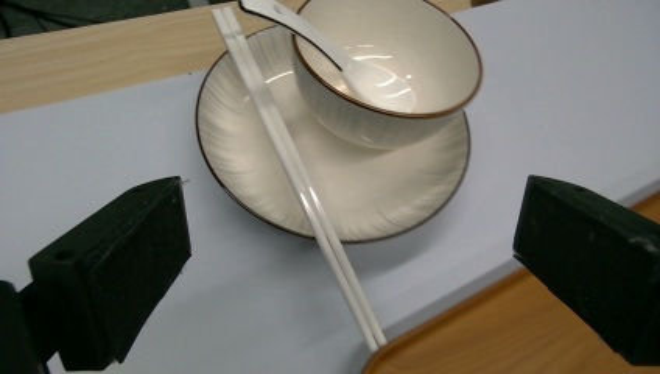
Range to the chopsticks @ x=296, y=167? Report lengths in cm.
19.1 centimeters
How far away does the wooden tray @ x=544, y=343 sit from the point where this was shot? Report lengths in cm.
19.8 centimeters
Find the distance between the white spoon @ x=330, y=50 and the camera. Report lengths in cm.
20.3 centimeters
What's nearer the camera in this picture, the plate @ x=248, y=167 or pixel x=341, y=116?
pixel x=341, y=116
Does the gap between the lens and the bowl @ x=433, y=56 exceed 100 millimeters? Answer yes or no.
yes
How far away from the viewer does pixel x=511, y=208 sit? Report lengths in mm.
241 millimeters
